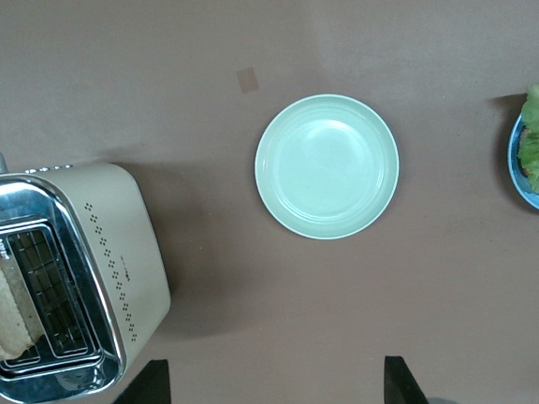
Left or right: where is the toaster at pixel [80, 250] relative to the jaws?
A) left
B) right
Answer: A) left
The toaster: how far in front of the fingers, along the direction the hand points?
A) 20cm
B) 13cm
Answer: A) 20cm
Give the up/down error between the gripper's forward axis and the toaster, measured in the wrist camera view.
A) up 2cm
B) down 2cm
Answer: A) up 2cm
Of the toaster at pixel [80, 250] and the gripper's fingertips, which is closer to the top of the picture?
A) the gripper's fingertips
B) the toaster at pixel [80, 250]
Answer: B) the toaster at pixel [80, 250]
